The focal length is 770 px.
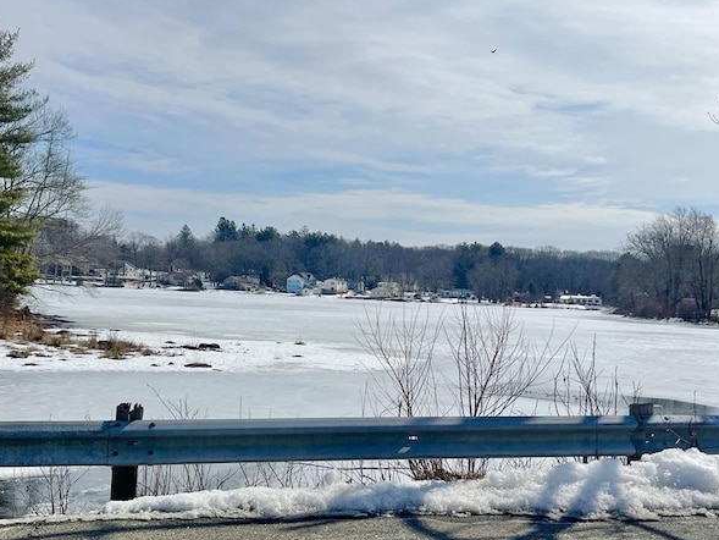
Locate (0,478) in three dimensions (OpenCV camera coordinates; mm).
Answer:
(-3896, 2260, 8386)

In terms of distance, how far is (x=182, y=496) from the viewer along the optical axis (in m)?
4.85

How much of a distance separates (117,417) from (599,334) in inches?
1583

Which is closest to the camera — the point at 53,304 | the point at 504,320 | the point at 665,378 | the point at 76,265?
the point at 504,320

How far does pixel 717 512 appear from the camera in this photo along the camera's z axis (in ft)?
16.2

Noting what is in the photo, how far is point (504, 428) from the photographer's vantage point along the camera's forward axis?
5.23 metres

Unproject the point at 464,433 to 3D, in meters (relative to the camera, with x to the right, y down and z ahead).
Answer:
(0.71, 1.10, 5.19)

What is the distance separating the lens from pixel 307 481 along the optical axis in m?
7.66

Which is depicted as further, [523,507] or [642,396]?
[642,396]

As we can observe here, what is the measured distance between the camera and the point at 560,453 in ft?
17.5

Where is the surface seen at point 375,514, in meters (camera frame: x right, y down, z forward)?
(0.10, 1.50, 4.74)

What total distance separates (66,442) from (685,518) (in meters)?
3.87

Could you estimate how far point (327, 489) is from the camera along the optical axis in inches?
200

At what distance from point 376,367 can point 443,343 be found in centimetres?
915

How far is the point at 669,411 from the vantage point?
14.9 m

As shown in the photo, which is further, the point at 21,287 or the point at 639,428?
the point at 21,287

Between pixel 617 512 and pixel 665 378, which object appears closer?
pixel 617 512

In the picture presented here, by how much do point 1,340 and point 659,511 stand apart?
25.9 meters

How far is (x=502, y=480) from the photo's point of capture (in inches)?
207

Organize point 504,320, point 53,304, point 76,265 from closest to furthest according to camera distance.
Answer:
point 504,320, point 76,265, point 53,304

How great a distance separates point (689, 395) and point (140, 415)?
1596 centimetres

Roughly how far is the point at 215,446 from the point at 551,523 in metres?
2.12

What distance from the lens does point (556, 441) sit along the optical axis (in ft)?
17.5
